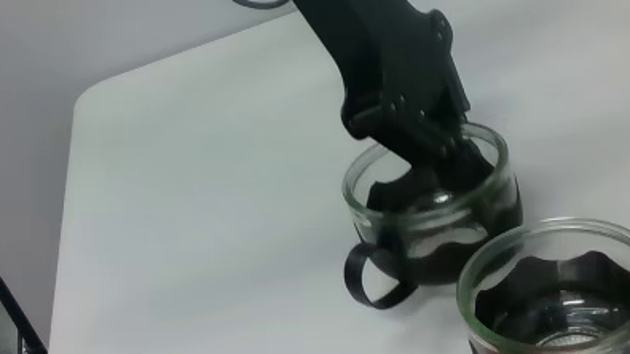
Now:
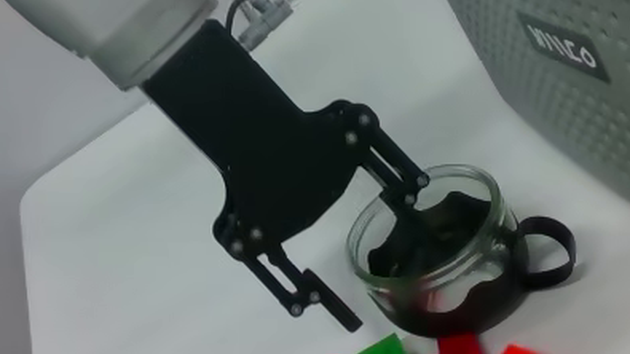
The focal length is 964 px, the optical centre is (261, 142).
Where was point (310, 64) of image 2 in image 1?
hidden
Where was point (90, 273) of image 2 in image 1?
[137, 205]
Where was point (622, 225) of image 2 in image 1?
out of view
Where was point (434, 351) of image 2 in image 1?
out of view
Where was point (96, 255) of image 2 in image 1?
[148, 187]
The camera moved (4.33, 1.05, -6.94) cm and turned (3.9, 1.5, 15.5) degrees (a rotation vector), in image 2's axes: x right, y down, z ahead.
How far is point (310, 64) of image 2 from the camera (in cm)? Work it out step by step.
In image 1: hidden, so can't triangulate
Depth ≈ 71.1 cm
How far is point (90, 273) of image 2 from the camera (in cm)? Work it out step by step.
In image 1: (137, 205)
Lens distortion: small
With the camera's turn undone = (137, 205) rotated by (-3.9, -1.5, -15.5) degrees = (141, 306)
Disparity in x = 141 − 90 = 51 px
Pixels from centre = 141 − 261 = -120 px
Depth = (focal length × move right − pixels from centre × move ahead) ÷ disparity = (964 × 4.33 − (-120) × (-6.94)) ÷ 51 = (4174.12 − 832.8) ÷ 51 = 3341.32 ÷ 51 = 65.5 cm
